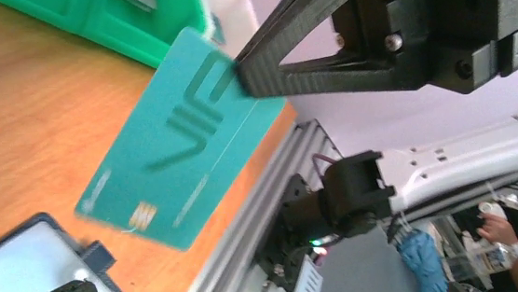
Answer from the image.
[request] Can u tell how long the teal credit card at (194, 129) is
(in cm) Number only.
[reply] 8.1
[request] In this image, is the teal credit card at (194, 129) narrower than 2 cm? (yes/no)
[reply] no
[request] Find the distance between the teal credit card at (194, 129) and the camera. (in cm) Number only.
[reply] 14.8
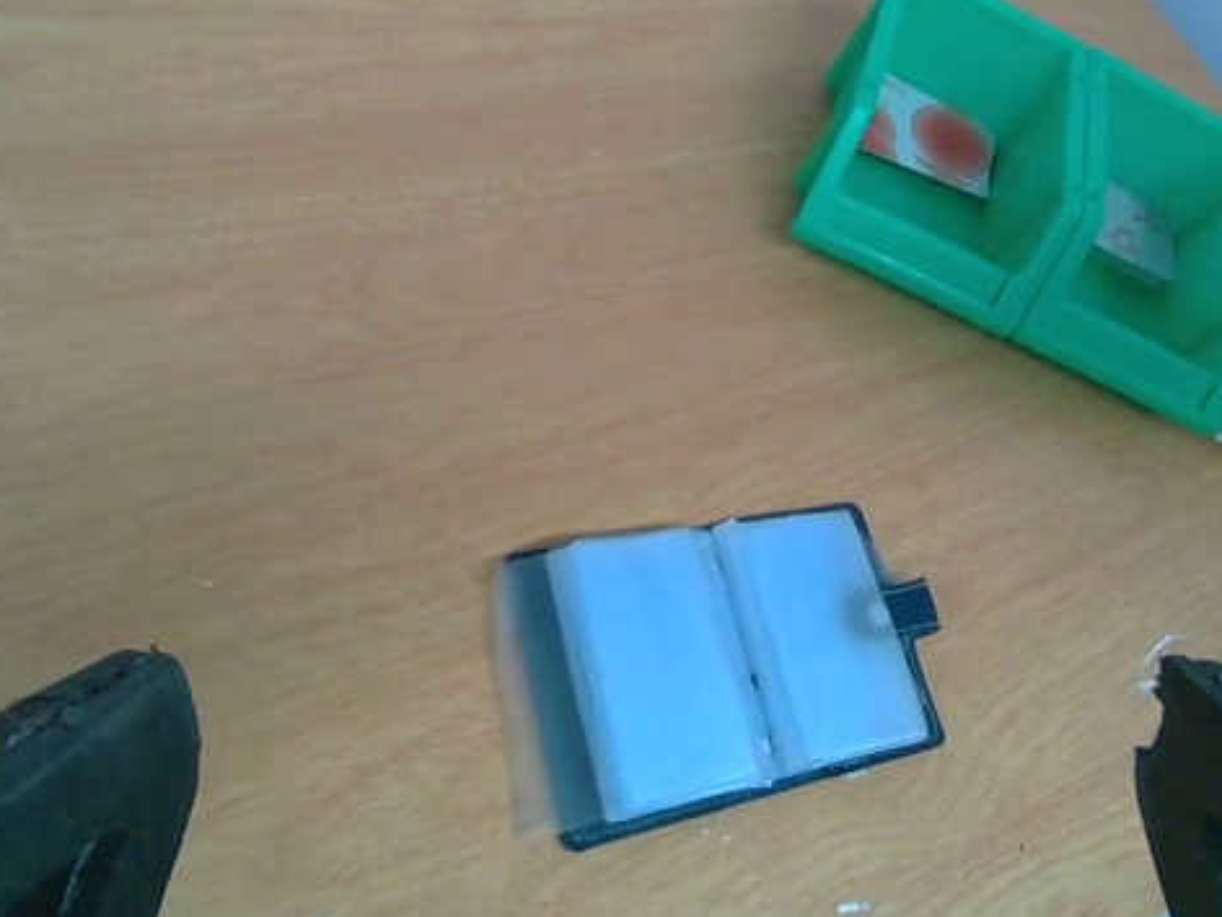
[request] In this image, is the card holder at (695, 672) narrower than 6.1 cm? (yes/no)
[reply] no
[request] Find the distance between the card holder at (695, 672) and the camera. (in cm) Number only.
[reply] 36.5
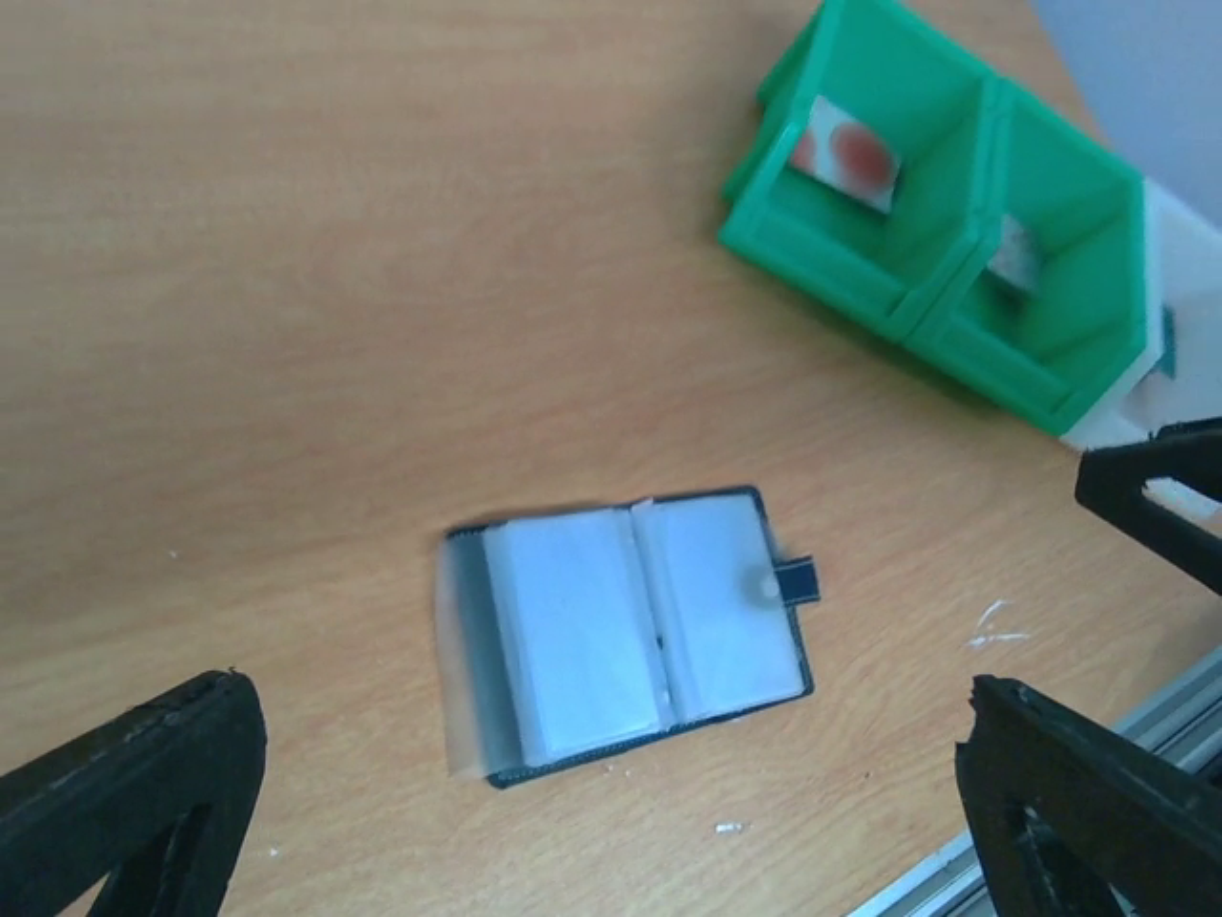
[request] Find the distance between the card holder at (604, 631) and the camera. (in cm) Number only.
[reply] 31.2
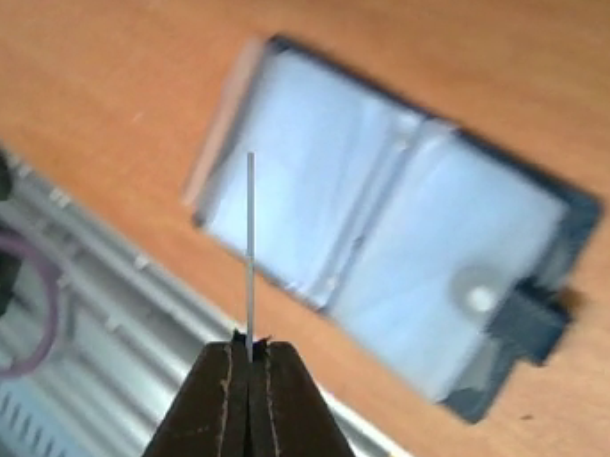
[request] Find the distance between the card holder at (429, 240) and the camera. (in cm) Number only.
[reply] 27.8
